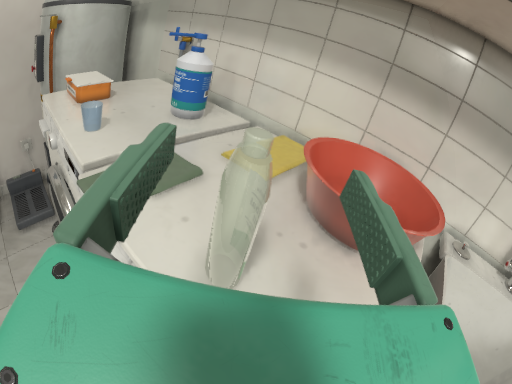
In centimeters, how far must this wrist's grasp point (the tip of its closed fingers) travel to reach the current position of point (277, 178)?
42.5

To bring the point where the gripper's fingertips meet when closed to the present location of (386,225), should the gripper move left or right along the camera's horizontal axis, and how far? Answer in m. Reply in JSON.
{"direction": "right", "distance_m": 0.054}

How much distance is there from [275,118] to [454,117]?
1.761 feet

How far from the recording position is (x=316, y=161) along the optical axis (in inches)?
21.66

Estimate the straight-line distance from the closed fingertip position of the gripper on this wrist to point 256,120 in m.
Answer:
0.741

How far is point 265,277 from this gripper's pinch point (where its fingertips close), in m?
0.238

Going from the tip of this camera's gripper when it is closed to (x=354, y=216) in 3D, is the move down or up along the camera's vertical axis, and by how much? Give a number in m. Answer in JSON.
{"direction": "down", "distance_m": 0.030}

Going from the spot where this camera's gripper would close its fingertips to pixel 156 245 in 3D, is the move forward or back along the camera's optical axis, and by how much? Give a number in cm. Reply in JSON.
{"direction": "forward", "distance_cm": 19.0}

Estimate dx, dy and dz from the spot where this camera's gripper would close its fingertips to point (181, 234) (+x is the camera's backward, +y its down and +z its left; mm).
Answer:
(-220, 80, 116)

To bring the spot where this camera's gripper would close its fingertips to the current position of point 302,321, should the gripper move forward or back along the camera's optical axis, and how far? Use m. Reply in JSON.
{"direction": "back", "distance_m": 0.100}

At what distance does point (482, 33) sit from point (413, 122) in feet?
1.003

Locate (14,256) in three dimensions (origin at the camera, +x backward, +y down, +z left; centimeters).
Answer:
(-92.8, 35.8, 134.1)

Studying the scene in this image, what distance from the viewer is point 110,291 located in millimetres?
39

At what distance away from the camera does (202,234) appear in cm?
37.7

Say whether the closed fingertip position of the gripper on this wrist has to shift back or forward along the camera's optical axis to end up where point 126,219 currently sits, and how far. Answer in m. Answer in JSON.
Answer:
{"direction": "back", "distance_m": 0.059}

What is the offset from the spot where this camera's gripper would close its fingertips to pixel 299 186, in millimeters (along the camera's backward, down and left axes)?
(-419, 5, -93)

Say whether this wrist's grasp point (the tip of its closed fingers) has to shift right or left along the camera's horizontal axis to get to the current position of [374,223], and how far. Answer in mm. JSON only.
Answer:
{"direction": "right", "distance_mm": 51}

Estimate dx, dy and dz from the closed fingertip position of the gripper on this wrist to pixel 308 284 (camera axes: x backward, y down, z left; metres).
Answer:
(-0.202, 0.151, -0.071)

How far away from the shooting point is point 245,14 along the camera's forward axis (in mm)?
718

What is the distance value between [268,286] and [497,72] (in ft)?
2.253
